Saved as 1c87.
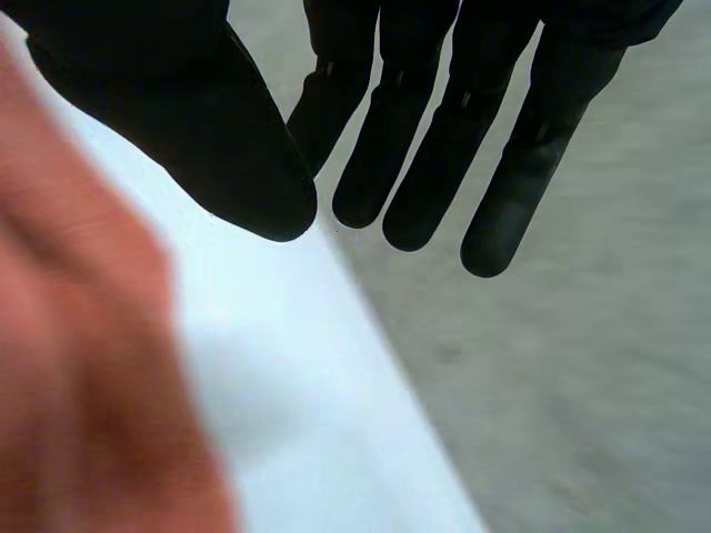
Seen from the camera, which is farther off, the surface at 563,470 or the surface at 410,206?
The surface at 563,470.

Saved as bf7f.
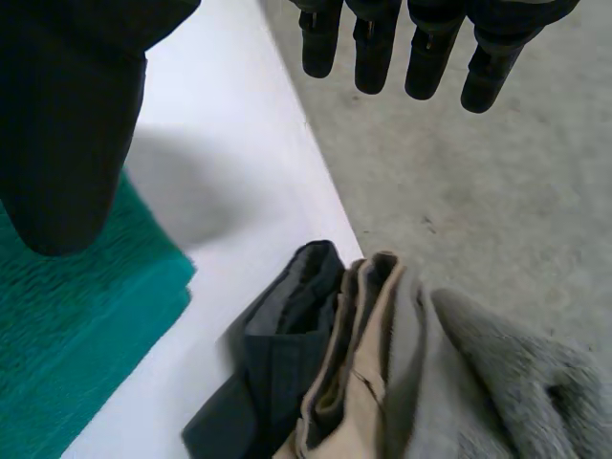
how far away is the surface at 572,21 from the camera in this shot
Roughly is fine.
44 centimetres.

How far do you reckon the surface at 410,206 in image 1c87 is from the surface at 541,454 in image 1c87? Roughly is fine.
51 centimetres.

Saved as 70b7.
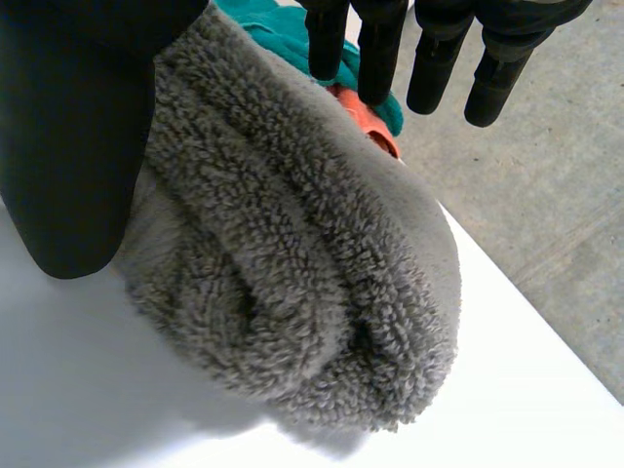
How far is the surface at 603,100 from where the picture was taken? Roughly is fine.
59 centimetres.

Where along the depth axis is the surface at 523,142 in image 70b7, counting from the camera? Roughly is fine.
65 centimetres.

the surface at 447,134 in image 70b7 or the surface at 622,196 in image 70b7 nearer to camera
The surface at 622,196 in image 70b7.

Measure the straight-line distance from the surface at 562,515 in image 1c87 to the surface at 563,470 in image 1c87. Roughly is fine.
5 centimetres.

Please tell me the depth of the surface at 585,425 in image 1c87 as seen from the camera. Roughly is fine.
51 centimetres.

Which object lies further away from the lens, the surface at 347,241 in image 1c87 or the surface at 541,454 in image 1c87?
The surface at 347,241 in image 1c87.

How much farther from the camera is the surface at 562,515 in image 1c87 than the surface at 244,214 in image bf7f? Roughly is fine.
22 centimetres.

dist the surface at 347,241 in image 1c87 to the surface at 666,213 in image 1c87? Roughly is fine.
40 centimetres.

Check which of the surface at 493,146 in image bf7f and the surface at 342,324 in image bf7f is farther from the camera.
The surface at 493,146 in image bf7f.

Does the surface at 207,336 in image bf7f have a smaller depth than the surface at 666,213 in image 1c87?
Yep.

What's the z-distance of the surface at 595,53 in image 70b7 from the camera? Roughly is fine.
61 centimetres.

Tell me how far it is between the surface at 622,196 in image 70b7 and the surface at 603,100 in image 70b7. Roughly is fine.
15 centimetres.

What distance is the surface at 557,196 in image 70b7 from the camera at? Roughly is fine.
61 centimetres.

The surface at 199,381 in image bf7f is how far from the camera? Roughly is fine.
19 centimetres.

